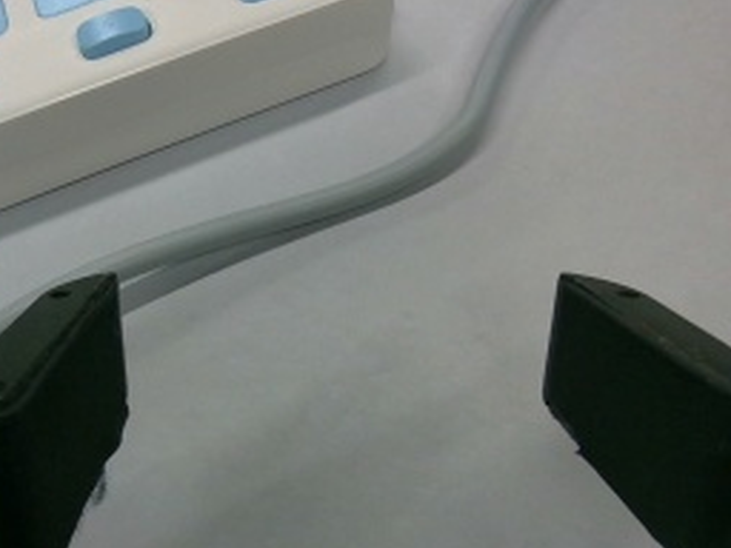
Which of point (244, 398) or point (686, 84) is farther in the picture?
point (686, 84)

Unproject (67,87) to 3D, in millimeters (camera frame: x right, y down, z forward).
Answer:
(-71, -45, 140)

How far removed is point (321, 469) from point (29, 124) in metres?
0.10

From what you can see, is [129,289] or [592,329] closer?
[592,329]

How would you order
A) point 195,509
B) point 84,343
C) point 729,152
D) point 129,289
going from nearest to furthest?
point 84,343 < point 195,509 < point 129,289 < point 729,152

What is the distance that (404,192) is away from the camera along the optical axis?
6.26 inches

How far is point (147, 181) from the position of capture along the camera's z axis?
0.530ft

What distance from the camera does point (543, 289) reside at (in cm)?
14.5

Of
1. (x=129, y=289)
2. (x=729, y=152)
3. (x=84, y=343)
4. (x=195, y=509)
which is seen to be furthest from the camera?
(x=729, y=152)

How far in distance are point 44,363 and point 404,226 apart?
0.10m

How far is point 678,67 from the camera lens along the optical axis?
0.592 ft

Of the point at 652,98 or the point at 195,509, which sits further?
the point at 652,98

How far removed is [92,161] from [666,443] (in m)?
0.14

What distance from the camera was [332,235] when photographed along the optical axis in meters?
0.15

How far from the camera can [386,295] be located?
144 millimetres

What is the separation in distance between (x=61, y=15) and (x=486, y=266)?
126mm

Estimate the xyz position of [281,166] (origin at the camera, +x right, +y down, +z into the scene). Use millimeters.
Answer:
(-23, -28, 163)

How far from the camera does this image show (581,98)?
0.17 m

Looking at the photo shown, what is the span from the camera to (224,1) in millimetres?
154

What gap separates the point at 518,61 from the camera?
7.18 inches

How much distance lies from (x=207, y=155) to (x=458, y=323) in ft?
0.27

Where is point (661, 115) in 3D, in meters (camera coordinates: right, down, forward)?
(0.076, -0.042, 0.172)

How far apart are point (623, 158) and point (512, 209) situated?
3.3 cm
